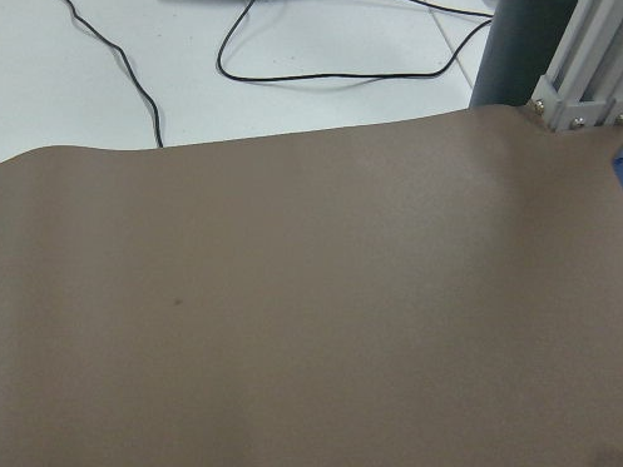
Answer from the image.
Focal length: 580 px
Input: Give me the depth of the spot at pixel (327,234). Report lengths in cm.
Output: 34 centimeters
Input: Could you figure out which of the spot at pixel (236,98) and the spot at pixel (50,343) is farther away?
Output: The spot at pixel (236,98)
Input: How far away does the spot at pixel (308,284) sit from the point where this was shot? Report lengths in cm.
Output: 32 centimeters
Input: Check: the spot at pixel (102,97) nearer than 100 centimeters to camera?
Output: Yep
Input: Distance of the spot at pixel (612,348) from the lens? Report lengths in cm.
Output: 30 centimeters
Input: For this image, determine the depth of the spot at pixel (305,391). Report lengths in cm.
Output: 28 centimeters
